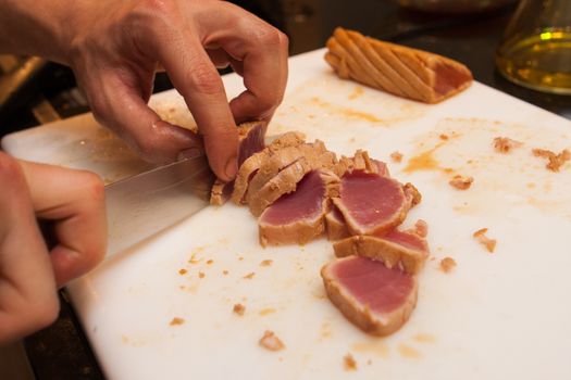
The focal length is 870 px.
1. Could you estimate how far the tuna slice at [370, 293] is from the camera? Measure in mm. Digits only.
578
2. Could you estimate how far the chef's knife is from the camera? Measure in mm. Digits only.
668
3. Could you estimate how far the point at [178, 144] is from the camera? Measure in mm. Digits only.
683
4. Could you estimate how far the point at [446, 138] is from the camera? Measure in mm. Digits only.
759
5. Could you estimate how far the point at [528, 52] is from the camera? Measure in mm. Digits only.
892
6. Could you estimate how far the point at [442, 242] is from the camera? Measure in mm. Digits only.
641
